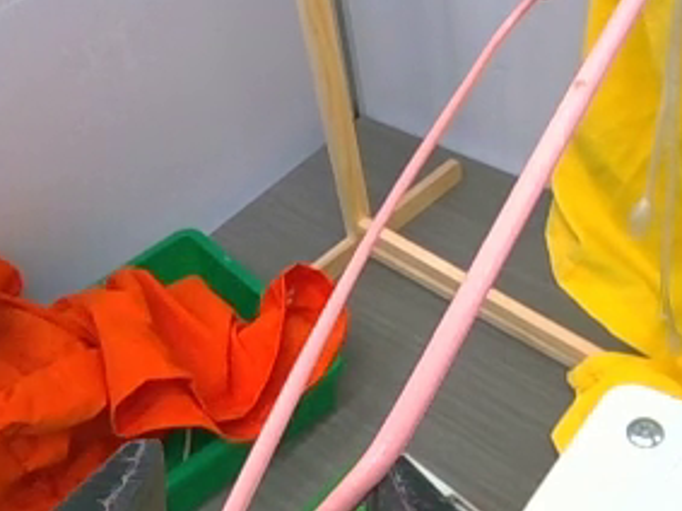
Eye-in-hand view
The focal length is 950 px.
For the spot at [140, 148] versus the spot at [661, 369], the deeper object is the spot at [140, 148].
The spot at [644, 232] appears at a camera distance of 622 millimetres.
The distance of the spot at [644, 232] from the spot at [309, 136] is about 531 millimetres.
Of the two, the spot at [357, 218] and the spot at [309, 136], the farther is the spot at [309, 136].
The distance between the lens and the spot at [463, 39] is 941 millimetres.
The camera sees the spot at [186, 97] at a depth of 940 millimetres.
